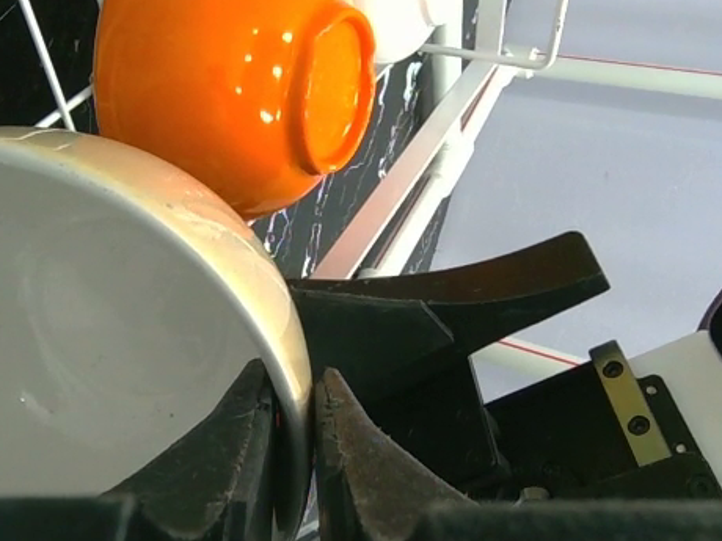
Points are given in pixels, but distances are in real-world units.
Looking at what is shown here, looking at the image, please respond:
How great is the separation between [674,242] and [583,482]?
0.654 metres

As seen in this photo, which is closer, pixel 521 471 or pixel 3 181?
pixel 3 181

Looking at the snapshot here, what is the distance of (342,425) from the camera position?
0.102 meters

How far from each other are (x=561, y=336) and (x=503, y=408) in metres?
0.613

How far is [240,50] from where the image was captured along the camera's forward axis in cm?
19.8

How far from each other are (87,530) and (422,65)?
1.979 feet

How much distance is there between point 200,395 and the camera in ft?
0.540

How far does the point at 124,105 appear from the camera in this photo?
201 millimetres

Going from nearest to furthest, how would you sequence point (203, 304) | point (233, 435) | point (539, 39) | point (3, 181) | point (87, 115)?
point (233, 435), point (3, 181), point (203, 304), point (87, 115), point (539, 39)

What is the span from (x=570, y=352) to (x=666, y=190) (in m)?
0.210

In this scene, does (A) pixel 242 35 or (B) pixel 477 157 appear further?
(B) pixel 477 157

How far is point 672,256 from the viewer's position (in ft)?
2.559

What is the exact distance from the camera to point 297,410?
0.118 m

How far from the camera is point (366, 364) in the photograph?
0.216 m

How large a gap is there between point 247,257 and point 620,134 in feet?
2.552

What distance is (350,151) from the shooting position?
0.826ft

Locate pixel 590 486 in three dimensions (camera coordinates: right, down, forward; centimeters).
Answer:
(6.4, 6.1, 19.4)

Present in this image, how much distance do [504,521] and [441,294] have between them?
17.7cm

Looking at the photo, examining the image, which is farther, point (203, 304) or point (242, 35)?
point (242, 35)

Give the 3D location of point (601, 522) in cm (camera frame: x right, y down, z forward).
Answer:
(1.2, 1.2, 3.4)

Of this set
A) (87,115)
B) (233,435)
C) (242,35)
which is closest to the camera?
(233,435)

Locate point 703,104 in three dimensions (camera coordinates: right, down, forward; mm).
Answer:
(380, -185, 791)

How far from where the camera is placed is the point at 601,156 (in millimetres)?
821
